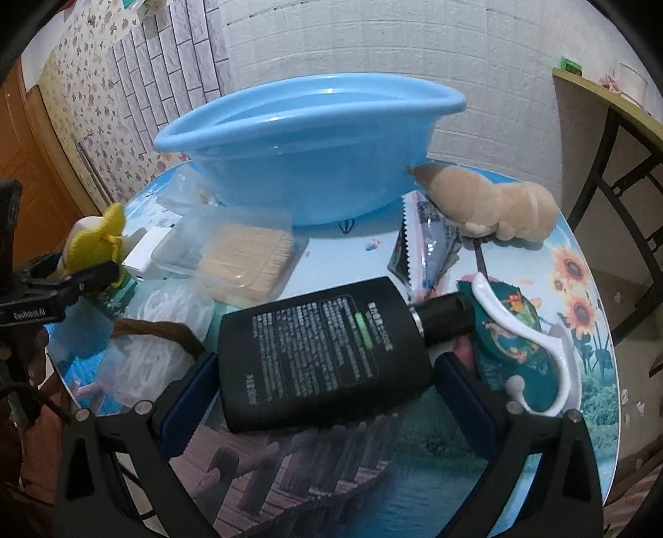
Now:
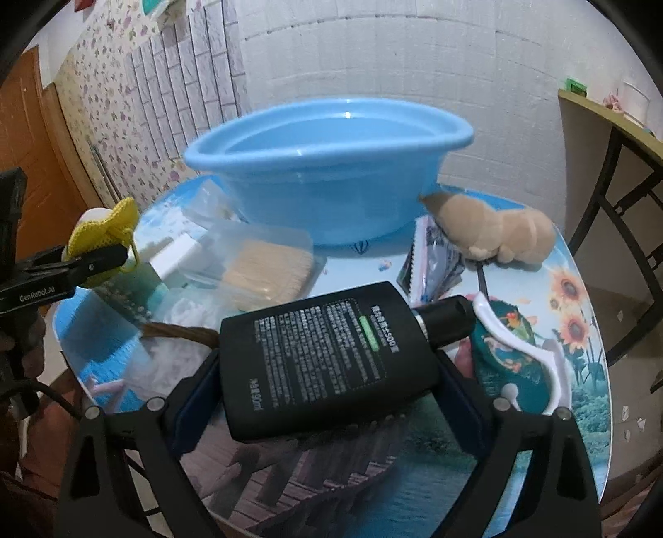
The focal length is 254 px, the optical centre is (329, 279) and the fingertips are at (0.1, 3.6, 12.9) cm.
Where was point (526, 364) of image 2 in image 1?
[532, 353]
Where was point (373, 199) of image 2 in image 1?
[359, 172]
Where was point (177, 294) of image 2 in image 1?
[152, 287]
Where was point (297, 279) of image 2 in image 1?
[276, 263]
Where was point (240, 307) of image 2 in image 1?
[214, 296]
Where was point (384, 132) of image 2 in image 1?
[369, 98]
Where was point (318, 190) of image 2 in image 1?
[298, 164]
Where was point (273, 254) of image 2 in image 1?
[251, 238]
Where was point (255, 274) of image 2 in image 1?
[231, 260]
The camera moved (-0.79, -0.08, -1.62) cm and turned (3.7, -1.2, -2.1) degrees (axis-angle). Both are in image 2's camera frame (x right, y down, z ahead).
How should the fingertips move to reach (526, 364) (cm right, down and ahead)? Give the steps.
Same point in image 1: (532, 353)
Lens distortion: too large to triangulate
Depth ~ 10.8 cm
Right of the camera ~ 11.5 cm
Down from the camera ~ 4.9 cm
Offset = (right, down, depth) - fingertips = (11.5, 4.9, 10.8) - (0.1, 3.6, 12.9) = (11.4, 1.3, -2.1) cm
Between the fingers? no
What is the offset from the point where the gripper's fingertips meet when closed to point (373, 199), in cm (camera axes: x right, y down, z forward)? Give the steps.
Same point in image 1: (359, 172)
Lens distortion: small
Without the rotation = (359, 172) rotated by (-3.7, 1.2, 2.1) degrees = (367, 192)
Disparity in y = 192 - 199 = -7 px, too small to triangulate
Depth ~ 15.5 cm
Right of the camera ~ 2.9 cm
Down from the camera ~ -5.1 cm
Offset = (right, down, depth) - fingertips = (2.9, -5.1, 15.5) - (0.1, 3.6, 12.9) = (2.8, -8.7, 2.6) cm
Between the fingers? no
